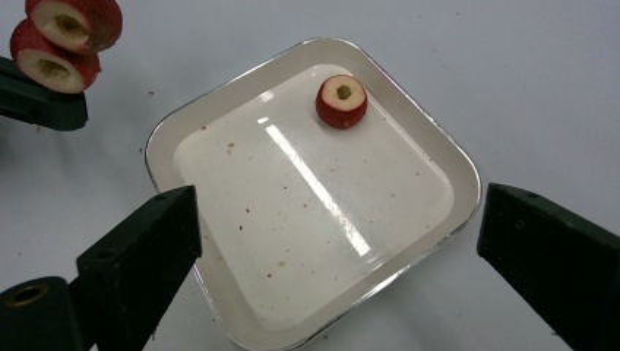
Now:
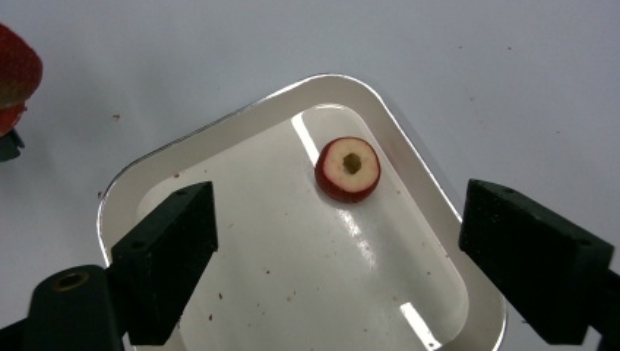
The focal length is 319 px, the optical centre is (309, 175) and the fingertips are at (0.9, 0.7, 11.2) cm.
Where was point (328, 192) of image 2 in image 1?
[327, 119]
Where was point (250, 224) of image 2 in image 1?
[268, 155]
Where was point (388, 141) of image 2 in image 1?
[372, 82]
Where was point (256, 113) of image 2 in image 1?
[265, 71]
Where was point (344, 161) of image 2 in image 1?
[338, 91]
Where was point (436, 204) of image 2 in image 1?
[418, 121]
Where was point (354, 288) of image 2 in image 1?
[356, 191]
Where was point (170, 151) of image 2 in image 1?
[198, 104]
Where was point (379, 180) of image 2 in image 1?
[367, 105]
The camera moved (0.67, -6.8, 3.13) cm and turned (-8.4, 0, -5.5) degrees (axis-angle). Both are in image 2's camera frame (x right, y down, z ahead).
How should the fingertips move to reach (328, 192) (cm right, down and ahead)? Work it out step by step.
Same point in image 1: (327, 119)
Lens distortion: small
With the camera's turn undone = (327, 119) rotated by (8.4, 0, 5.5) degrees = (335, 71)
Shift in y = 71 - 192 = -121 px
Pixels from centre = 71 - 175 = -104 px
Depth = (focal length * move down - pixels from centre * move ahead) / shift = (319 * (-6.8) - (-104) * 3.13) / (-121) = (-2169.2 - (-325.52)) / (-121) = -1843.68 / (-121) = 15.2 cm
Right of the camera = (x - centre x) * depth / focal length = (328 - 309) * 15.2 / 319 = 0.9 cm
Down from the camera = (y - centre y) * depth / focal length = (192 - 175) * 15.2 / 319 = 0.8 cm
Offset = (right, down, depth) - fingertips = (0.9, 0.8, 15.2) - (0.9, 0.7, 11.2) = (0.0, 0.1, 4.0) cm
Is that point where the fingertips would close? no
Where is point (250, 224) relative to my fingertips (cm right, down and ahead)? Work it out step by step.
Same point in image 1: (268, 155)
Lens distortion: small
With the camera's turn undone = (268, 155) rotated by (8.4, 0, 5.5) degrees = (272, 103)
Shift in y = 103 - 224 = -121 px
Pixels from centre = 103 - 175 = -72 px
Depth = (focal length * move down - pixels from centre * move ahead) / shift = (319 * (-6.8) - (-72) * 3.13) / (-121) = (-2169.2 - (-225.36)) / (-121) = -1943.84 / (-121) = 16.1 cm
Right of the camera = (x - centre x) * depth / focal length = (250 - 309) * 16.1 / 319 = -3.0 cm
Down from the camera = (y - centre y) * depth / focal length = (224 - 175) * 16.1 / 319 = 2.5 cm
Offset = (right, down, depth) - fingertips = (-3.0, 2.5, 16.1) - (0.9, 0.7, 11.2) = (-3.9, 1.8, 4.9) cm
Is that point where the fingertips would close? no
